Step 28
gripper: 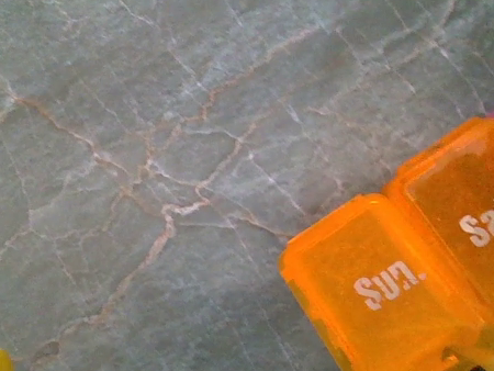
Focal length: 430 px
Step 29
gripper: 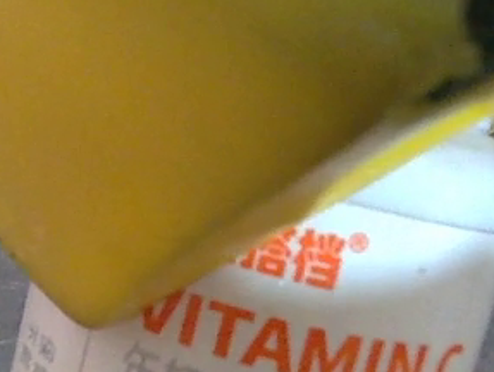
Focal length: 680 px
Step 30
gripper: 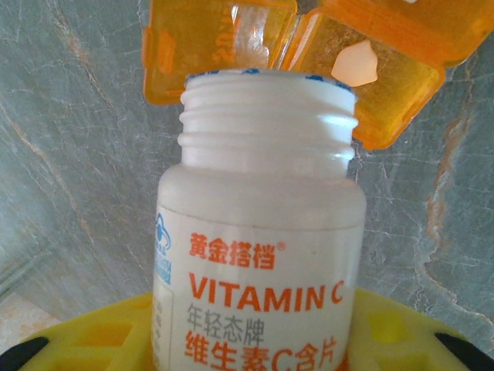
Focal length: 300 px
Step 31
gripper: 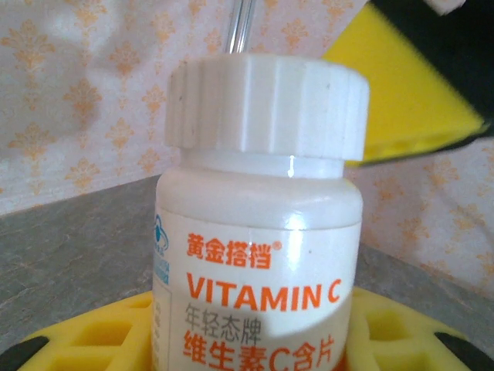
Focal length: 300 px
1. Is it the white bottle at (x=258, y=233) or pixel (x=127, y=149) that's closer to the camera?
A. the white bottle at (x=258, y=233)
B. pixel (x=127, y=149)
A. the white bottle at (x=258, y=233)
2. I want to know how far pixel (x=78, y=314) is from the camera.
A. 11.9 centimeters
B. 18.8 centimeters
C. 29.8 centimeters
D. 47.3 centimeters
C. 29.8 centimeters
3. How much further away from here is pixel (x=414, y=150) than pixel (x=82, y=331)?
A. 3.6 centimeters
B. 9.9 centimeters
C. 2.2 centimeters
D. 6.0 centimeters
A. 3.6 centimeters
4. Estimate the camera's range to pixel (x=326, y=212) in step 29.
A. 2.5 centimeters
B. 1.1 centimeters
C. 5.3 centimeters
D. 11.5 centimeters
C. 5.3 centimeters
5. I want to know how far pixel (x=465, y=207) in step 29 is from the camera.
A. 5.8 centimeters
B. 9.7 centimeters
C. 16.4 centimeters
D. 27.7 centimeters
A. 5.8 centimeters
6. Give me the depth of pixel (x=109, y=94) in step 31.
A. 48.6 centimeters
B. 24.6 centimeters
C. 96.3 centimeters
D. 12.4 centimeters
A. 48.6 centimeters
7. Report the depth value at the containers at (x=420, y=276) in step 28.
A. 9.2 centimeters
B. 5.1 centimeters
A. 9.2 centimeters
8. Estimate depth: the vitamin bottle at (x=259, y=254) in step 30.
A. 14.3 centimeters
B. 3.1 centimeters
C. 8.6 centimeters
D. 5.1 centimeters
D. 5.1 centimeters
